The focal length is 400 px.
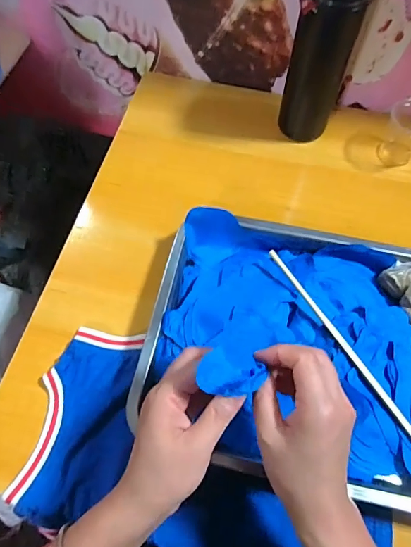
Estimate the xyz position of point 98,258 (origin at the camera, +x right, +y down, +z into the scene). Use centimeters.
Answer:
(-13.1, -1.8, 48.6)

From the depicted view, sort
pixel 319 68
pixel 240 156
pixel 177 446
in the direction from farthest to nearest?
pixel 240 156, pixel 319 68, pixel 177 446

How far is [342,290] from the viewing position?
1.456 feet

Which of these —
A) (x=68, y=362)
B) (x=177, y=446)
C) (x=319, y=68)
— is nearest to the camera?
(x=177, y=446)

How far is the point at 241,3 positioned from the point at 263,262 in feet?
1.237

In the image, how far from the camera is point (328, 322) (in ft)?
1.338

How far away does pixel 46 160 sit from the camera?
1.161 m

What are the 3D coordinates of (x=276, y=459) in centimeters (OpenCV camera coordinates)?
(4.9, 12.9, 27.1)

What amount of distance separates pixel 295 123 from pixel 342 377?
1.227ft

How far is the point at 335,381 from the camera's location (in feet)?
0.935

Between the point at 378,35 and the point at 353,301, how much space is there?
0.385m

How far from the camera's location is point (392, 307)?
452mm

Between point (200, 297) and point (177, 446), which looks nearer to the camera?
point (177, 446)

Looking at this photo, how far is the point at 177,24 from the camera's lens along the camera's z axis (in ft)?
1.997

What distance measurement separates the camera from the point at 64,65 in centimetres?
72.2

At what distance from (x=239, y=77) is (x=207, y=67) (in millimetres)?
54

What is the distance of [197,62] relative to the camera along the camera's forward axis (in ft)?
2.133

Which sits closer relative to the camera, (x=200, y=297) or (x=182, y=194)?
(x=200, y=297)

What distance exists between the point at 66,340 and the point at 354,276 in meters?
0.336

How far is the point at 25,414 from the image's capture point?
15.77 inches

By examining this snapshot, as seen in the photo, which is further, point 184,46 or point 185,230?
point 184,46

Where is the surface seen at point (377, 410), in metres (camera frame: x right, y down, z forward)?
(0.168, 0.134, 0.386)

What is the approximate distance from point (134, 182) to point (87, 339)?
0.741 feet
